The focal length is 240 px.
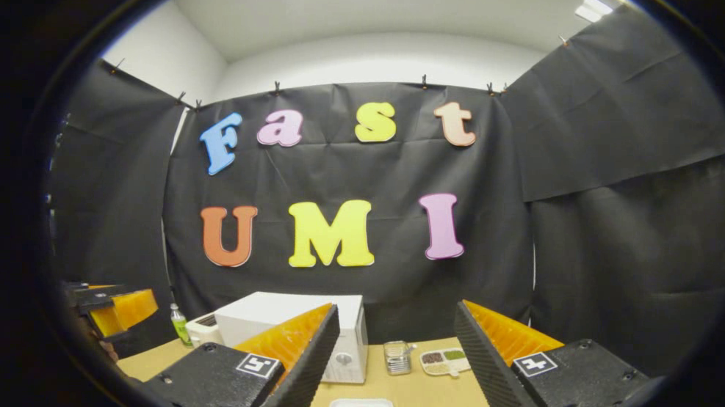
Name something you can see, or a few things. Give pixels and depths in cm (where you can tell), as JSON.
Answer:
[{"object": "white divided tray", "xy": [445, 361], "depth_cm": 57.4}, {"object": "small glass jar", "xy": [398, 357]}]

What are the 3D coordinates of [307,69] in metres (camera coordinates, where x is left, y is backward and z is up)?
(0.479, -1.591, 1.230)

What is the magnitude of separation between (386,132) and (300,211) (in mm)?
574

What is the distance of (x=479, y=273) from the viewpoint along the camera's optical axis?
0.909 metres

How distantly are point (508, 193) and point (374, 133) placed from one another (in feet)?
2.355

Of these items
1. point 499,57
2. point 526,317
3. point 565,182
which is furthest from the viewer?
point 499,57

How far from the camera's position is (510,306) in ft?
2.777

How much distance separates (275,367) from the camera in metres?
0.067

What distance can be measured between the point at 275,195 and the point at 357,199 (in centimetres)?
37.4

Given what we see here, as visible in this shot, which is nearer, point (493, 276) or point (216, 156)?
point (493, 276)

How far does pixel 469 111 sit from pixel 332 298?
3.946 feet

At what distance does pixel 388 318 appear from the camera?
0.894 meters

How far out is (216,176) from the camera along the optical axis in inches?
40.54

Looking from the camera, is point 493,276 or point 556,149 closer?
point 556,149

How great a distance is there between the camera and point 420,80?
117.0 centimetres

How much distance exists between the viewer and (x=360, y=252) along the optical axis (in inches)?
38.27

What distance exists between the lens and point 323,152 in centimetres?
108.0

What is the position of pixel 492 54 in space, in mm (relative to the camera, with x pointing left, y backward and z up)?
(-1125, -1505, 1595)
